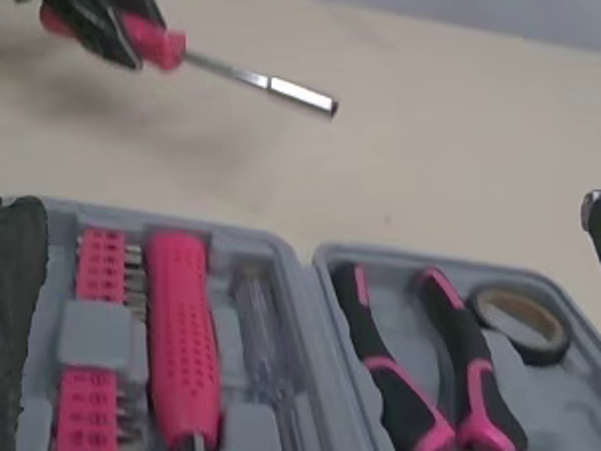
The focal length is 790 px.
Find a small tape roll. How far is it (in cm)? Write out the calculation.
Position in the image: (496, 302)
Opposite edges: (487, 286), (563, 353)
Apparent size = sqrt((563 - 487)^2 + (353 - 286)^2) = 101 px
Actual size: about 4.2 cm
Depth = focal length * actual size / apparent size = 790 * 4.2 / 101 = 32.9 cm
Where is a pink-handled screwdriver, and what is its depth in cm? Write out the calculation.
Position in the image: (184, 384)
Opposite edges: (158, 423), (217, 421)
Apparent size = sqrt((217 - 158)^2 + (423 - 421)^2) = 59 px
Actual size: about 1.7 cm
Depth = focal length * actual size / apparent size = 790 * 1.7 / 59 = 22.8 cm
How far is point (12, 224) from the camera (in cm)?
8.9
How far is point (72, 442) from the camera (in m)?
0.213
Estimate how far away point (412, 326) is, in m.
0.308
